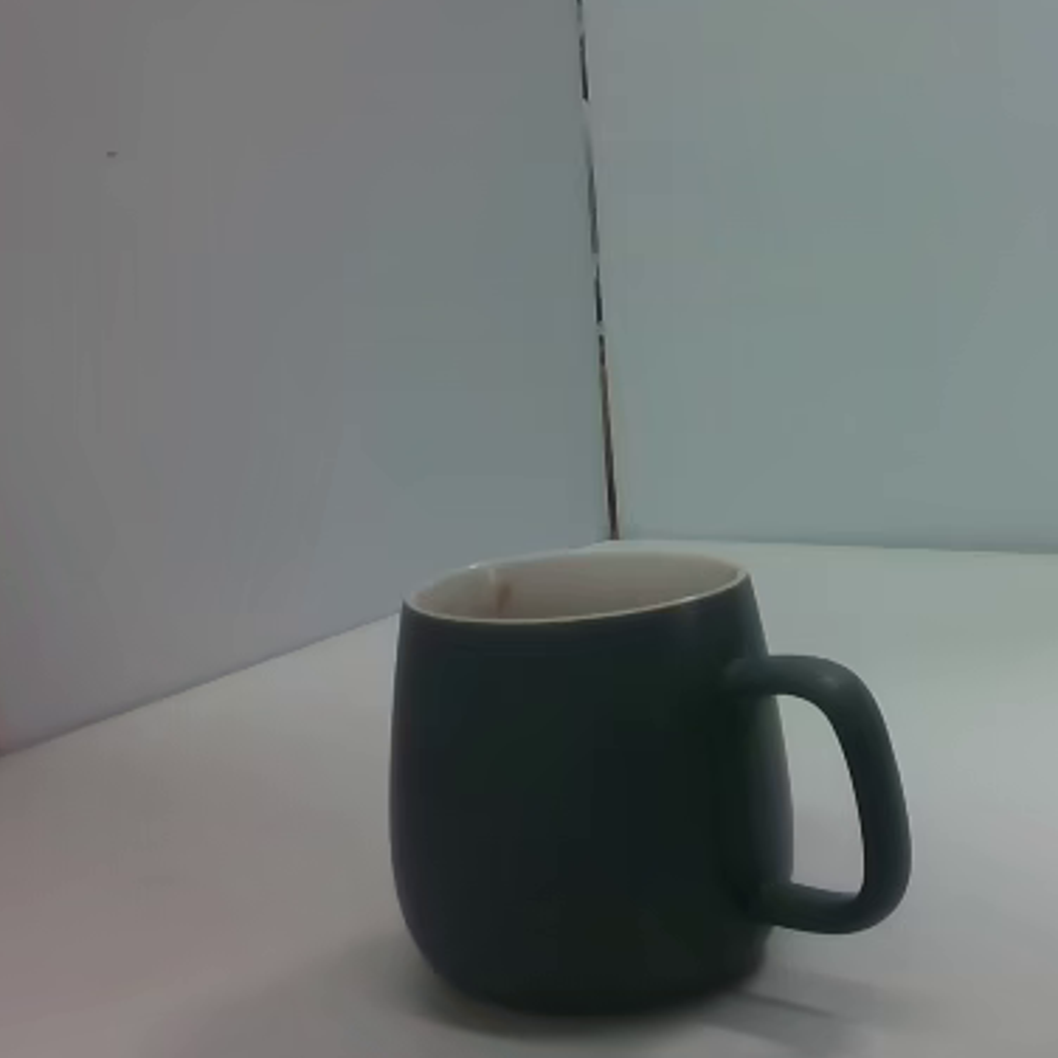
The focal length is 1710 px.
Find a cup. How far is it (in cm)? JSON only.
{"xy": [586, 747], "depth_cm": 35.5}
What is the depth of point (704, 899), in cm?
36.4
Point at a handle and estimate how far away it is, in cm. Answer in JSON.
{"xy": [800, 676], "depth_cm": 35.9}
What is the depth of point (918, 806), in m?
0.481
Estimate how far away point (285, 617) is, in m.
0.707
